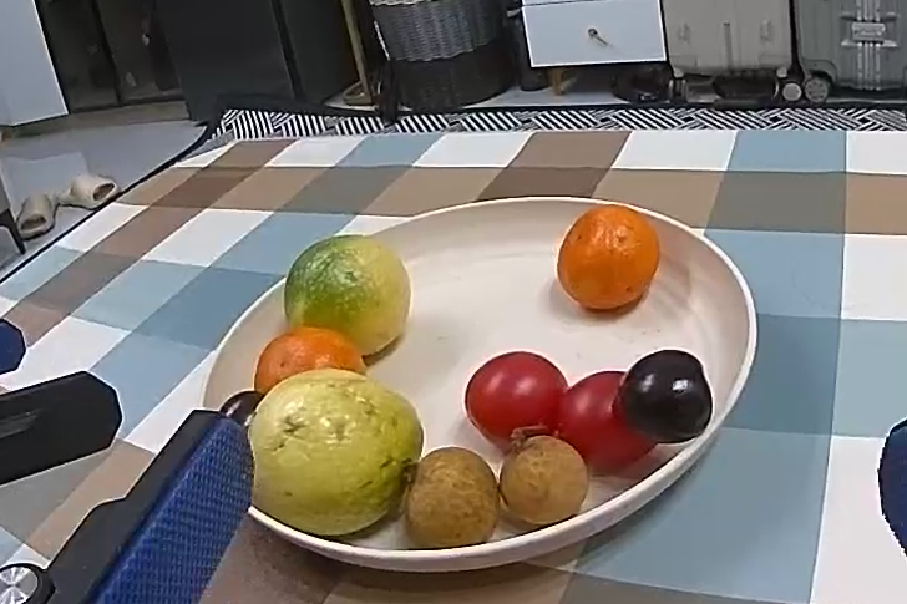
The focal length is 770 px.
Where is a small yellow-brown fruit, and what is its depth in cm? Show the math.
Pixel: (547, 472)
Edge pixels: (500, 481), (588, 481)
Size in the image = 588 - 500 = 88 px
Real size: about 2.4 cm
Distance = focal length * real size / size in the image = 770 * 2.4 / 88 = 21.0 cm
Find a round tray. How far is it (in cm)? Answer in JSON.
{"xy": [485, 264], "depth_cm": 33.6}
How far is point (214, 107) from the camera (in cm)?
220.0
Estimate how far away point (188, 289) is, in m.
0.370
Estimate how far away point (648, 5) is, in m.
1.728
